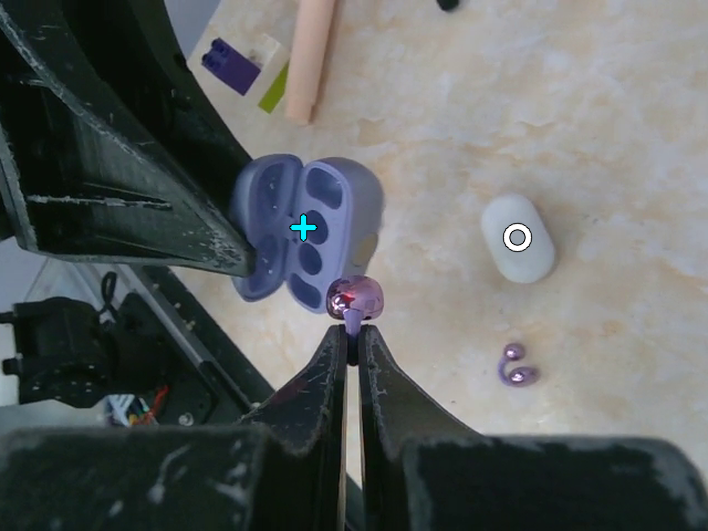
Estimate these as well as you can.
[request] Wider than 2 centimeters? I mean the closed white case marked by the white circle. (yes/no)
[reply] Yes
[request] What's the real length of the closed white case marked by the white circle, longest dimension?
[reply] ~6.6 centimeters
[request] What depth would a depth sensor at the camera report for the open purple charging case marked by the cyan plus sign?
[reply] ~18.1 centimeters
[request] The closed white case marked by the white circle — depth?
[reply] ~32.7 centimeters
